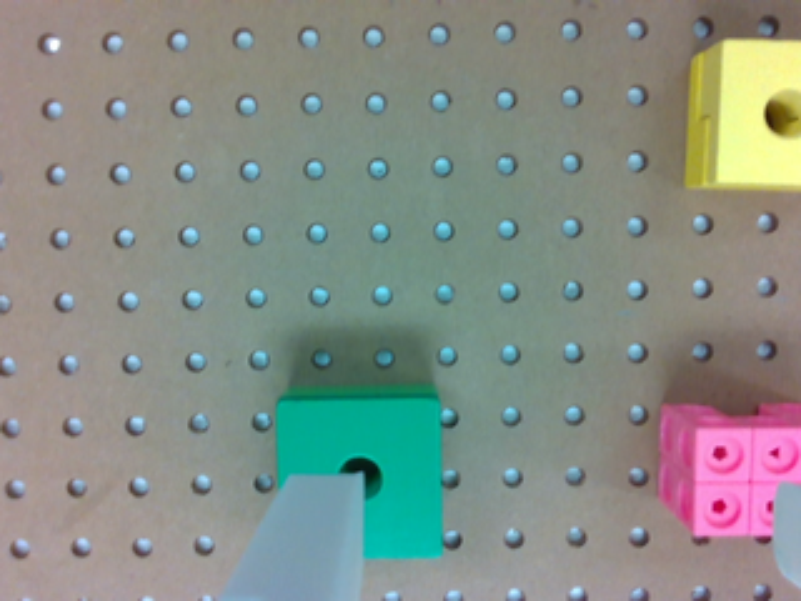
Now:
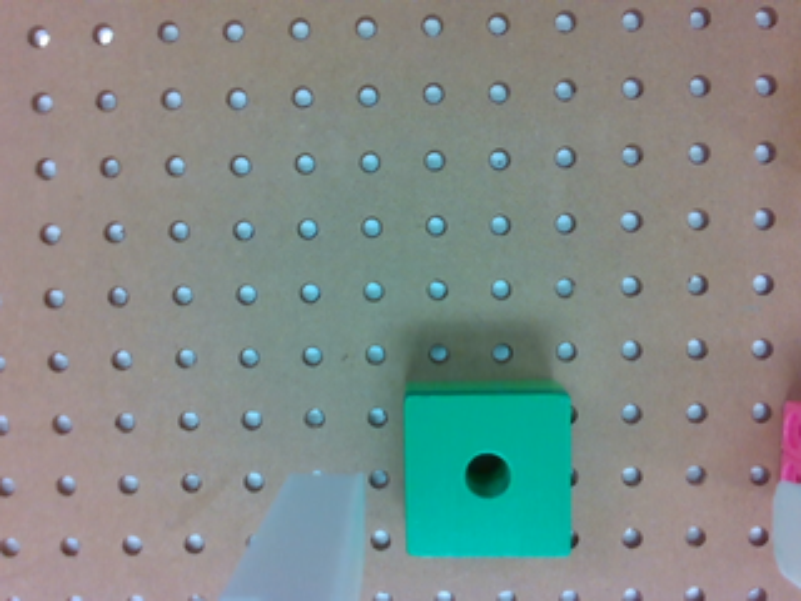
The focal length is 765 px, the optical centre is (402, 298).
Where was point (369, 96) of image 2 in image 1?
[248, 106]
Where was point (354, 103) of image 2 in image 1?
[233, 113]
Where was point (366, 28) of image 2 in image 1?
[244, 40]
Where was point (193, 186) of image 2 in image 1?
[74, 194]
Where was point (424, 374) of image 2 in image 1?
[307, 379]
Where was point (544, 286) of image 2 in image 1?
[424, 292]
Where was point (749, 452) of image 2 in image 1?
[628, 454]
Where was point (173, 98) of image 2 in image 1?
[54, 109]
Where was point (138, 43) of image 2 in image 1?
[19, 54]
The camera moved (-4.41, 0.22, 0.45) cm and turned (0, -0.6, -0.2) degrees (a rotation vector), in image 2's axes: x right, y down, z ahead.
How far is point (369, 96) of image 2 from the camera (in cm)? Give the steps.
Match in image 1: (248, 106)
Lens distortion: small
Without the rotation = (248, 106) rotated by (0, 0.6, 0.2) degrees = (257, 106)
Parallax in x = 257 - 369 = -112 px
Pixels from centre = 257 - 402 = -145 px
Depth = (focal length * move right - pixels from centre * move ahead) / parallax = (765 * (-4.41) - (-145) * 0.45) / (-112) = (-3373.65 - (-65.25)) / (-112) = -3308.4 / (-112) = 29.5 cm
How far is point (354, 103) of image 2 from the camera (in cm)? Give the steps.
Match in image 1: (233, 113)
Lens distortion: small
Without the rotation = (233, 113) rotated by (0, 0.6, 0.2) degrees = (242, 113)
Parallax in x = 242 - 354 = -112 px
Pixels from centre = 242 - 402 = -160 px
Depth = (focal length * move right - pixels from centre * move ahead) / parallax = (765 * (-4.41) - (-160) * 0.45) / (-112) = (-3373.65 - (-72)) / (-112) = -3301.65 / (-112) = 29.5 cm
